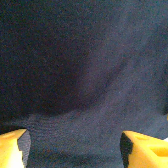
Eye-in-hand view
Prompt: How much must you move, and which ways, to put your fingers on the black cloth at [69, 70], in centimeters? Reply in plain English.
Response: 0.4 centimeters left, 3.7 centimeters up and 2.9 centimeters forward, relative to the hand.

